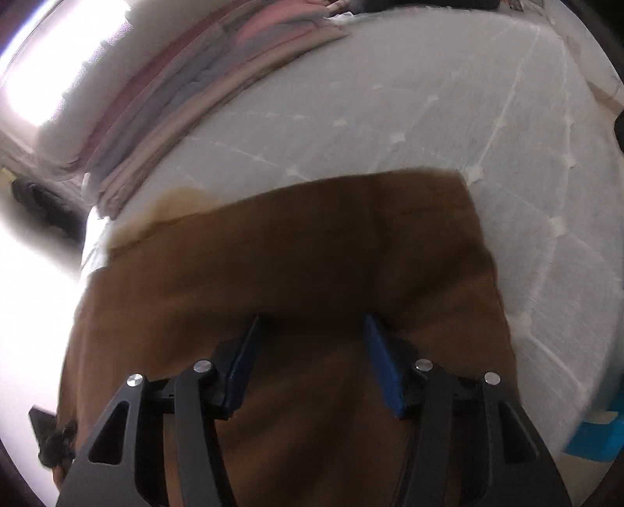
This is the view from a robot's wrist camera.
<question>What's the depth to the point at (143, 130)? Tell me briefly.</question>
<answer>Maybe 16.8 inches.</answer>
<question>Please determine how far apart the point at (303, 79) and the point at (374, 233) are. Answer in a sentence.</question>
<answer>They're about 16.8 inches apart.</answer>
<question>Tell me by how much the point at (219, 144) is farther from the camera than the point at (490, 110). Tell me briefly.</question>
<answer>About 8.5 inches further away.</answer>
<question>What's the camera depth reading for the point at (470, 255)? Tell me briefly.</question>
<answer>Maybe 5.1 inches.</answer>
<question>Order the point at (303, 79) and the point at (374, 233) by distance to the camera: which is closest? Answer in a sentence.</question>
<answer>The point at (374, 233) is nearer.</answer>
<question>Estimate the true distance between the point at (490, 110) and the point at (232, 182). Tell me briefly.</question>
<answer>Around 13.6 inches.</answer>
